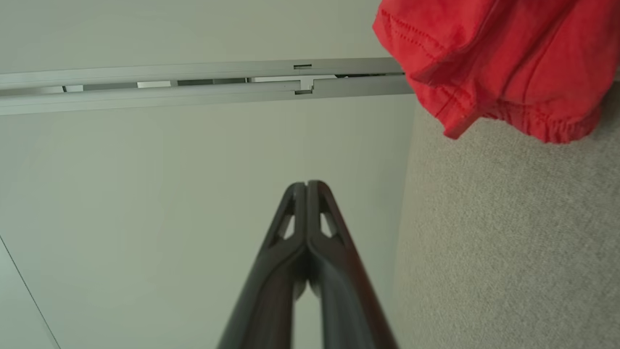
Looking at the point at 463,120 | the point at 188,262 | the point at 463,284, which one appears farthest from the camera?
the point at 188,262

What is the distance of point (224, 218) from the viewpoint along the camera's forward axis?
613 millimetres

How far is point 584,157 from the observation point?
0.158 m

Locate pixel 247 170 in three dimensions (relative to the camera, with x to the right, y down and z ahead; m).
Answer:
(-0.100, -0.007, 0.574)

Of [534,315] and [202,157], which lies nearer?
[534,315]

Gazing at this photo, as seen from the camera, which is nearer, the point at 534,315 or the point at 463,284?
the point at 534,315

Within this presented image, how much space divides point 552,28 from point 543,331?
152 millimetres

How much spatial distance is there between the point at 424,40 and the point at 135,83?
46.0cm

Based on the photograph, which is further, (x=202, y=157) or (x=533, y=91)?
(x=202, y=157)

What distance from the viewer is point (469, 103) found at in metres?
0.145

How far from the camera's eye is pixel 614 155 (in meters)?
0.144

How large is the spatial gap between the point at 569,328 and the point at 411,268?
217 millimetres

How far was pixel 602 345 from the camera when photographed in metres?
0.153

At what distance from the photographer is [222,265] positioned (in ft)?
2.174

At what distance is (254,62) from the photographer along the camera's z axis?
1.625 feet

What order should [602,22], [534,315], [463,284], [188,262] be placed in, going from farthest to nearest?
[188,262], [463,284], [534,315], [602,22]

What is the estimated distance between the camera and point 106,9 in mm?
460

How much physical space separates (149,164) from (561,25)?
0.554m

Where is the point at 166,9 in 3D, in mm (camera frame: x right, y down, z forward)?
(-190, -219, 458)

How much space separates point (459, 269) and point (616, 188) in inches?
5.72

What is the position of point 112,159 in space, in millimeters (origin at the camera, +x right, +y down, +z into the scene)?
(-311, -24, 548)

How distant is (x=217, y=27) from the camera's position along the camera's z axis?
0.473m
